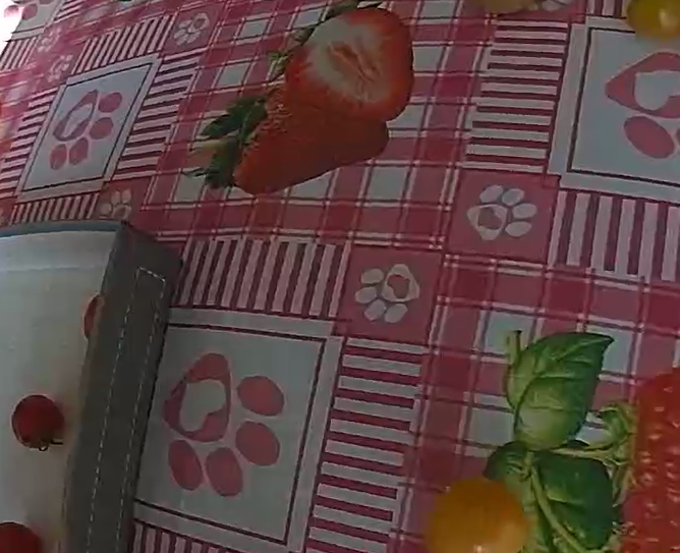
Prompt: Range to the surface at (521, 409)? A rough figure will do.
Response: 155 mm.

Prompt: Give the pixel coordinates of a yellow tomato.
Response: (475, 526)

